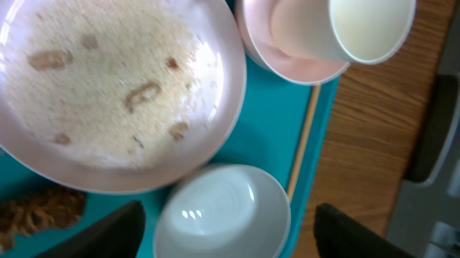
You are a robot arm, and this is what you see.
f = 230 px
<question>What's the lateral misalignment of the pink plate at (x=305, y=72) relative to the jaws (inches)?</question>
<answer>right: 2.6 inches</answer>
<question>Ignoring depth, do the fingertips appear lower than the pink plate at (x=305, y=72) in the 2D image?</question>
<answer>yes</answer>
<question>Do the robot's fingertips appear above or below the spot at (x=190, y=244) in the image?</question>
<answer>above</answer>
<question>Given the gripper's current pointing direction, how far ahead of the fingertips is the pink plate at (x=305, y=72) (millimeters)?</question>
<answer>135 millimeters</answer>
